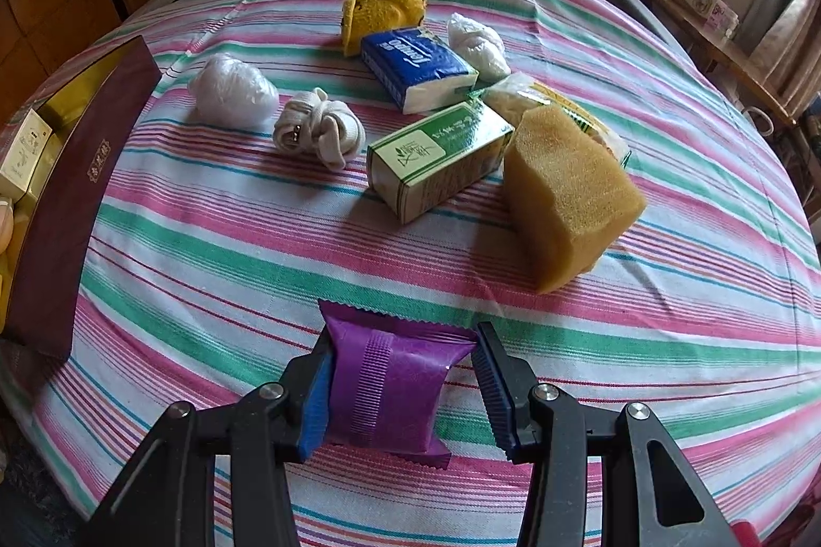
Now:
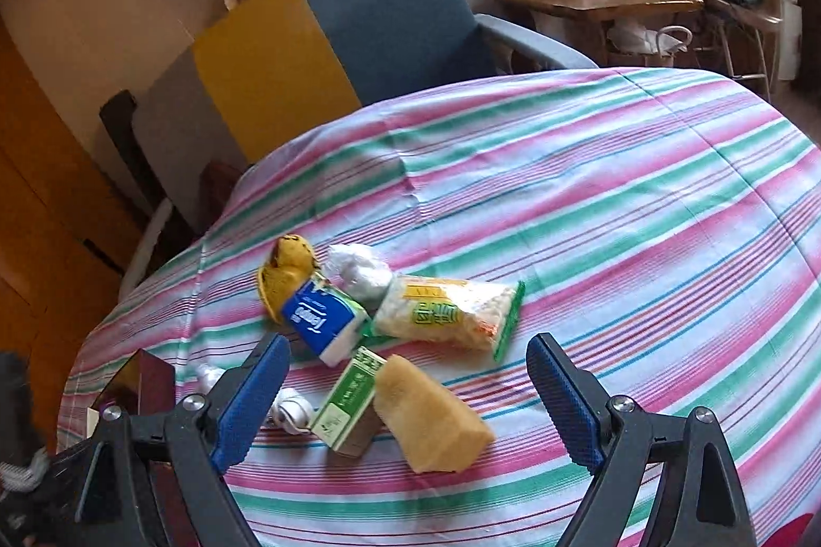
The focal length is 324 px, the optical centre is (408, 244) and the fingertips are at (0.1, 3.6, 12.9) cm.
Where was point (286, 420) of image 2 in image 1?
[330, 133]
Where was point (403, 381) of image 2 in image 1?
[566, 131]
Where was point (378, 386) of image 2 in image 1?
[528, 124]
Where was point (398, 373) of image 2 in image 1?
[560, 121]
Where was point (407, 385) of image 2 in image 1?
[571, 137]
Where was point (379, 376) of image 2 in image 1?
[529, 116]
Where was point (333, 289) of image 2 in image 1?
[444, 44]
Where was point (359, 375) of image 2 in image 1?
[470, 119]
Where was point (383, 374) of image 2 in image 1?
[536, 115]
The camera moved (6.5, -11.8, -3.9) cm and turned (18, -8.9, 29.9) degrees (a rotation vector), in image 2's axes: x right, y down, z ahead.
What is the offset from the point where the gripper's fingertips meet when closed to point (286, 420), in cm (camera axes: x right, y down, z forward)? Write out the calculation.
In image 1: (330, 133)
Lens distortion: too large to triangulate
Depth by eye ≈ 20.2 cm
Right of the camera ≈ -9.0 cm
Down from the camera ≈ 13.0 cm
From the fingertips = (right, down, depth) − fingertips = (-9.0, 13.0, 20.2) − (0.1, 3.6, 12.9) = (-9.1, 9.4, 7.3) cm
Between the fingers? no
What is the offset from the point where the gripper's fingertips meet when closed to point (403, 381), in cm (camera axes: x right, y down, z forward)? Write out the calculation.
In image 1: (566, 131)
Lens distortion: too large to triangulate
Depth by eye ≈ 16.5 cm
Right of the camera ≈ -0.2 cm
Down from the camera ≈ 7.5 cm
From the fingertips = (right, down, depth) − fingertips = (-0.2, 7.5, 16.5) − (0.1, 3.6, 12.9) = (-0.3, 3.9, 3.6) cm
Between the fingers? no
